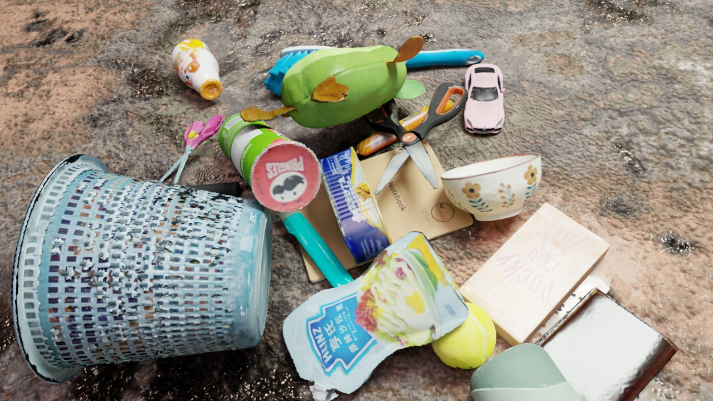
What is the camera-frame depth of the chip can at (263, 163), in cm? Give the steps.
Edges: (218, 133), (319, 188)
True span parallel to the image plane ≈ 13.5 cm
Apparent span = √((319 − 218)² + (188 − 133)²) = 115 px
Focal length ≈ 510 px
Depth = focal length × true span / apparent span = 510 × 13.5 / 115 = 59.9 cm
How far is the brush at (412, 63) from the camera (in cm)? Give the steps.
Edges: (265, 85), (482, 52)
True span parallel to the image plane ≈ 32.5 cm
Apparent span = √((482 − 265)² + (85 − 52)²) = 219 px
Depth = focal length × true span / apparent span = 510 × 32.5 / 219 = 75.7 cm
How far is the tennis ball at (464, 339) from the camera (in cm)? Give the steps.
Edges: (487, 313), (444, 363)
True span parallel to the image plane ≈ 6.5 cm
Apparent span = √((487 − 444)² + (363 − 313)²) = 66 px
Depth = focal length × true span / apparent span = 510 × 6.5 / 66 = 50.2 cm
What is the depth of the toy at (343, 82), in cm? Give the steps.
Edges: (241, 113), (424, 89)
True span parallel to the image plane ≈ 22.5 cm
Apparent span = √((424 − 241)² + (113 − 89)²) = 185 px
Depth = focal length × true span / apparent span = 510 × 22.5 / 185 = 62.0 cm
